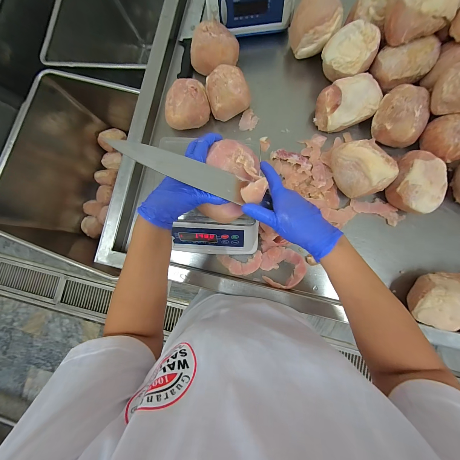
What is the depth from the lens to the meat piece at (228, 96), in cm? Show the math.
Opposite edges: (224, 64), (224, 122)
True size across the view ≈ 15.1 cm
Size in pixels = 122 - 64 = 58 px
Focal length ≈ 210 px
Distance from the camera = focal length * true size / size in pixels = 210 * 15.1 / 58 = 54.7 cm
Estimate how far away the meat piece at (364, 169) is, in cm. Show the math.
Opposite edges: (331, 169), (398, 169)
True size across the view ≈ 15.7 cm
Size in pixels = 398 - 331 = 67 px
Distance from the camera = focal length * true size / size in pixels = 210 * 15.7 / 67 = 49.2 cm
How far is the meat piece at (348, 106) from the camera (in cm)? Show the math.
Opposite edges: (313, 121), (382, 91)
True size across the view ≈ 18.7 cm
Size in pixels = sqrt((382 - 313)^2 + (121 - 91)^2) = 75 px
Distance from the camera = focal length * true size / size in pixels = 210 * 18.7 / 75 = 52.4 cm
